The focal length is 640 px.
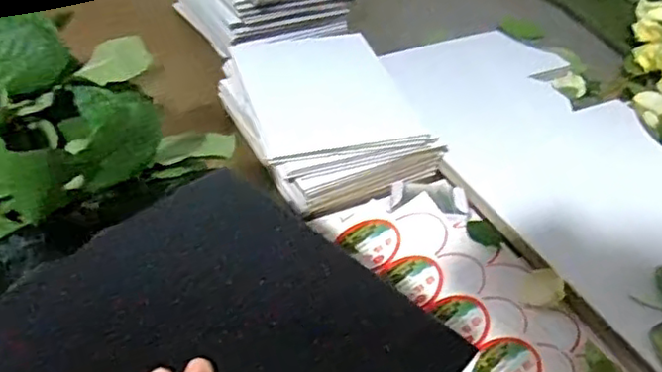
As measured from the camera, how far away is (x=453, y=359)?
33.4 cm

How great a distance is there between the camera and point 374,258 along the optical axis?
582 mm

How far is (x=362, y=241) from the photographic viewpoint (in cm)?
59.3

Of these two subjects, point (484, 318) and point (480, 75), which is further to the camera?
point (480, 75)

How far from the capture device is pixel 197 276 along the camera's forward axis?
37.6cm

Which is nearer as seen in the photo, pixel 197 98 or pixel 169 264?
pixel 169 264

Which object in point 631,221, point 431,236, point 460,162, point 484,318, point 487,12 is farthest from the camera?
point 487,12

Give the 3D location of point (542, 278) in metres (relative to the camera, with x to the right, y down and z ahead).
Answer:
(0.189, 0.083, 0.572)

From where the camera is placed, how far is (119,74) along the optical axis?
465 mm

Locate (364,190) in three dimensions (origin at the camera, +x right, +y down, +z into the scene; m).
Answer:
(0.032, 0.004, 0.613)

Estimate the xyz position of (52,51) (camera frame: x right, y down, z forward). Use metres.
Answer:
(-0.205, -0.099, 0.470)

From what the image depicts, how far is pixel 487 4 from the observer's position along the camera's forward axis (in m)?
1.155

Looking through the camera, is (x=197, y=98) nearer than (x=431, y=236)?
No

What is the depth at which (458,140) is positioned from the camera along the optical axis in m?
0.748

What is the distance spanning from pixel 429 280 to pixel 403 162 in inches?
4.80

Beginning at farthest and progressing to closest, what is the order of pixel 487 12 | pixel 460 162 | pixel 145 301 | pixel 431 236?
pixel 487 12 > pixel 460 162 > pixel 431 236 > pixel 145 301

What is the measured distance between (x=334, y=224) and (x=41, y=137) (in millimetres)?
275

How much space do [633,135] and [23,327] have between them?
0.649 metres

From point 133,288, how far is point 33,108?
0.159 m

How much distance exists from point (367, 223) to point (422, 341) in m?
0.266

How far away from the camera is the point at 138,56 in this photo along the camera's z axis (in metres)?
0.473

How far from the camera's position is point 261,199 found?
40.1 centimetres

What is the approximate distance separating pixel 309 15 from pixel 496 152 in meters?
0.275
